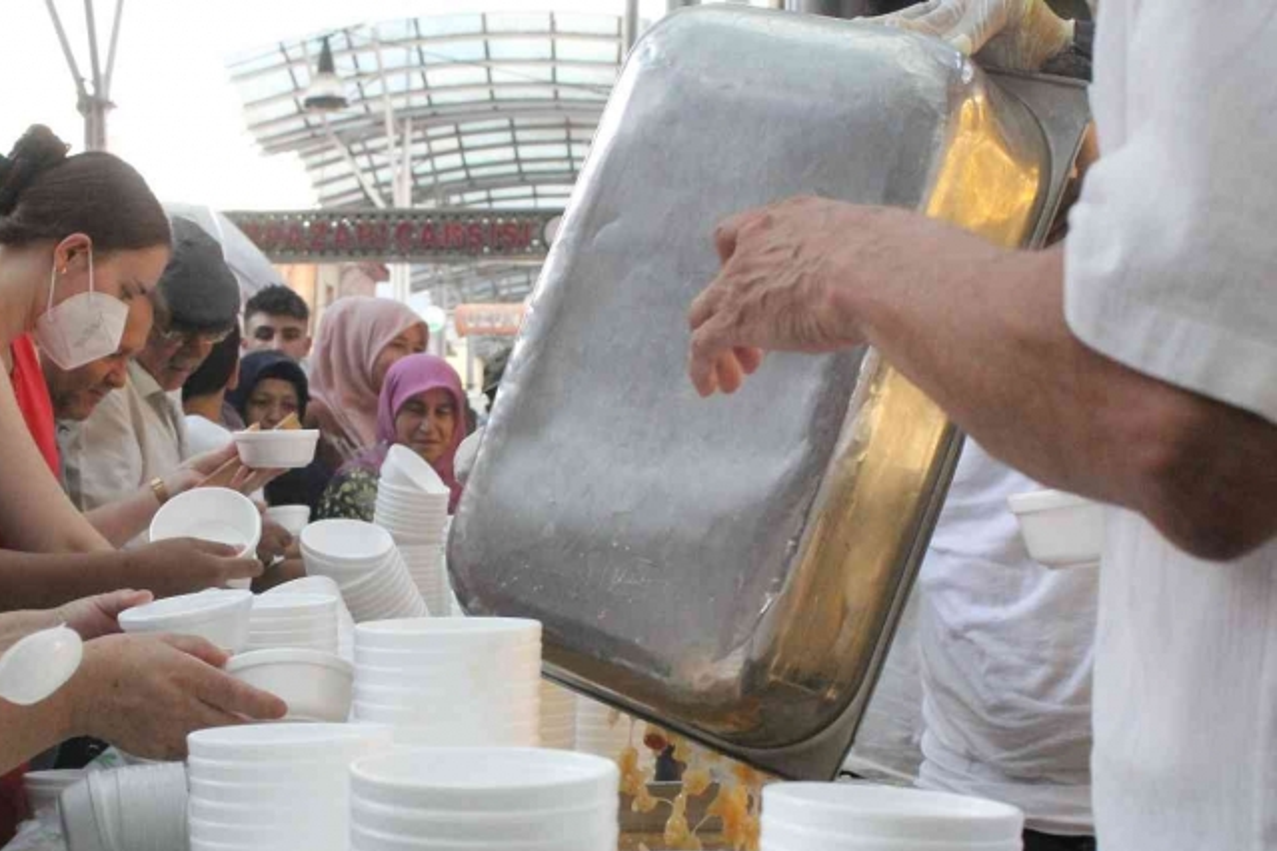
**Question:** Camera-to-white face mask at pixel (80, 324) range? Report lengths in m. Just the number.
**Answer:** 3.42

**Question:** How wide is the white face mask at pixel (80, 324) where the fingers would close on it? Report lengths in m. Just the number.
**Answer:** 0.12

